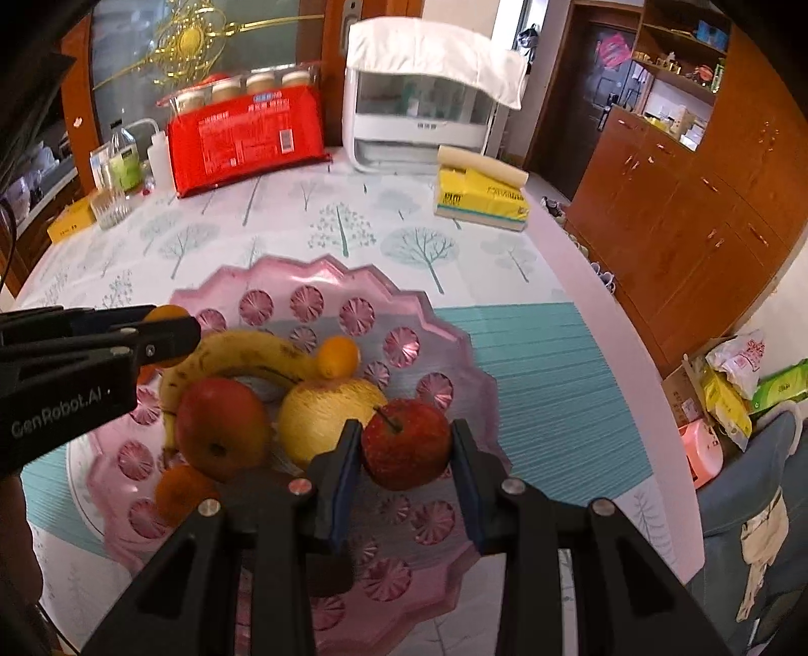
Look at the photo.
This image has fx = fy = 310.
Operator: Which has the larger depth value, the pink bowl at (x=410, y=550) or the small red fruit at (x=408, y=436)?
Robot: the pink bowl
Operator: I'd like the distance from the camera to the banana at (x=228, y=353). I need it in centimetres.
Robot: 19.3 centimetres
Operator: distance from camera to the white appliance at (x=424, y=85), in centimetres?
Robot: 36.2 centimetres
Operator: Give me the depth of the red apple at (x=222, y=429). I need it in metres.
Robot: 0.154 metres
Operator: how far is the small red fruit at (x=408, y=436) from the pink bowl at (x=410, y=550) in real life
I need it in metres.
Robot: 0.093 metres
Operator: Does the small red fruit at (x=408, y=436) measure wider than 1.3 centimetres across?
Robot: yes
